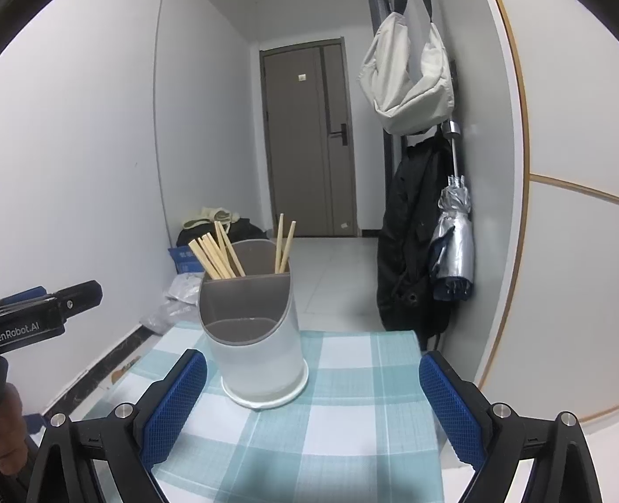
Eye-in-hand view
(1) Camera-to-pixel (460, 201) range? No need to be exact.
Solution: ~17 inches.
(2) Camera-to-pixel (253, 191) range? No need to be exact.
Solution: ~98 inches.
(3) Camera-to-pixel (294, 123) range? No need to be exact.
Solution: ~95 inches.
